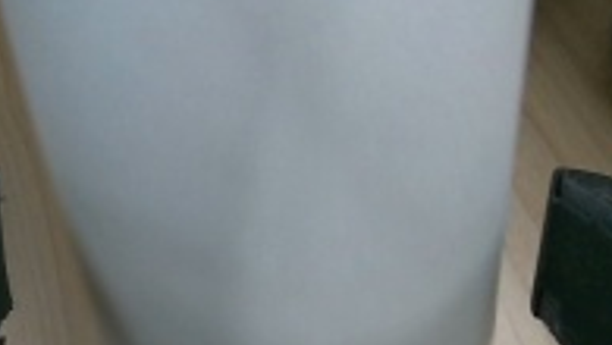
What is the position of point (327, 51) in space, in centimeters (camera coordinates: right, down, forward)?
(0.2, -1.3, 7.6)

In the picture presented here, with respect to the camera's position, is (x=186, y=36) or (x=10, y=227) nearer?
(x=186, y=36)

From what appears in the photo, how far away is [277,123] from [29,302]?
0.120 meters

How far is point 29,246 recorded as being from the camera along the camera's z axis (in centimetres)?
17.6

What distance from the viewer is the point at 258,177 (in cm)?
8.1

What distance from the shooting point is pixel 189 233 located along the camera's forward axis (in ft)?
0.278

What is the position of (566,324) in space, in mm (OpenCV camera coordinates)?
(34, 20, 95)

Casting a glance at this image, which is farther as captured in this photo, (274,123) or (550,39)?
(550,39)

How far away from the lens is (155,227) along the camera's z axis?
85 mm

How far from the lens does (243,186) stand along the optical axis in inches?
3.20

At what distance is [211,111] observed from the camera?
0.078 m

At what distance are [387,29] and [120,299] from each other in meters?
0.052

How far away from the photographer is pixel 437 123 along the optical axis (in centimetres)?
8.5

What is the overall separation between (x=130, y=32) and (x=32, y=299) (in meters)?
0.118

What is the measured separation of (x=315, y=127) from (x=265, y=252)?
1.7cm

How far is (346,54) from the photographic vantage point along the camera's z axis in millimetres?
77

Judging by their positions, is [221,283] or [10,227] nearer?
[221,283]

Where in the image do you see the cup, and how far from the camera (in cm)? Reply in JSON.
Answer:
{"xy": [258, 108], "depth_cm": 7.8}
